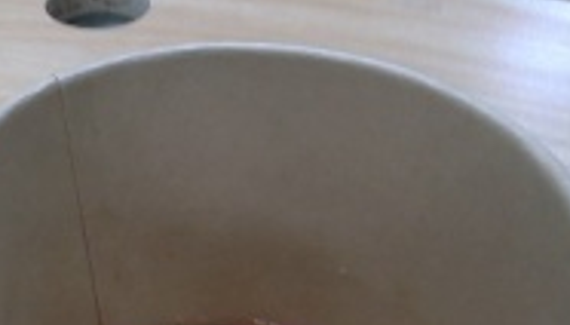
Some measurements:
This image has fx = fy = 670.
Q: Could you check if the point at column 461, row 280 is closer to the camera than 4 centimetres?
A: No.
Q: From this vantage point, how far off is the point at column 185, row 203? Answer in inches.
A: 4.5 inches.
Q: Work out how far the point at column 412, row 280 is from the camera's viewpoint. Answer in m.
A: 0.105 metres.
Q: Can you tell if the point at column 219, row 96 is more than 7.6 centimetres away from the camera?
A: Yes.
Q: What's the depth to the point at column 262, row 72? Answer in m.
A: 0.102 metres.
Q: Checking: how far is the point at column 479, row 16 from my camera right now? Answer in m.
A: 0.343 metres.
